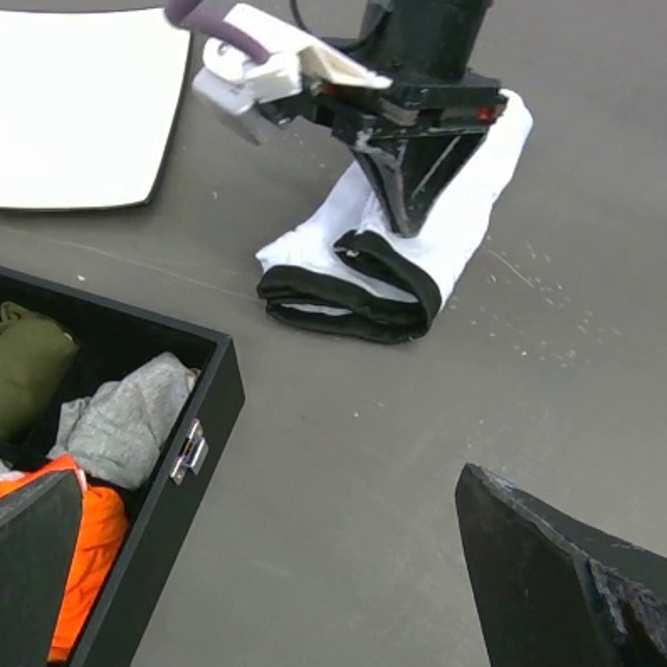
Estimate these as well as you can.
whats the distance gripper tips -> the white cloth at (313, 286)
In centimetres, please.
27.7 centimetres.
